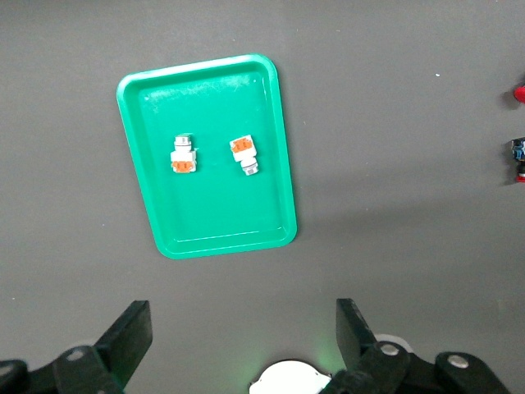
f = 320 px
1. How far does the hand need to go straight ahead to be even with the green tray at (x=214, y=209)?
0.437m
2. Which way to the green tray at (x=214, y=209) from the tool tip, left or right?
left
